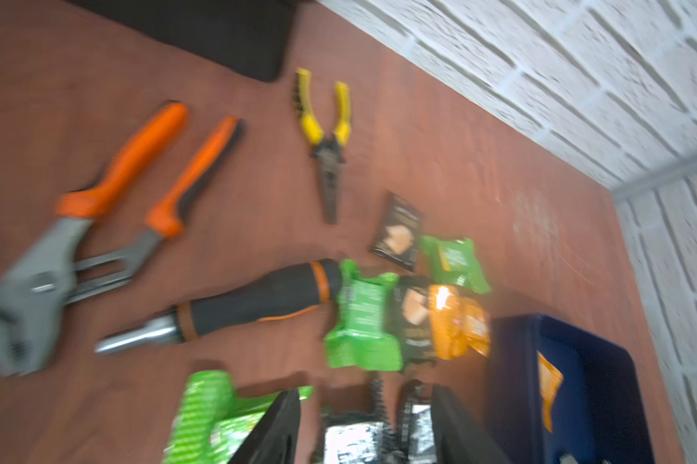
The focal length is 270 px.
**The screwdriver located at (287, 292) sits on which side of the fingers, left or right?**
left

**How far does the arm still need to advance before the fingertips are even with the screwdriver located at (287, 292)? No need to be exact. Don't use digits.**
nine centimetres

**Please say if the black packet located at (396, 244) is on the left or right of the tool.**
right

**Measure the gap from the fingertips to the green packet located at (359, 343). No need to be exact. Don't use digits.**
thirteen centimetres

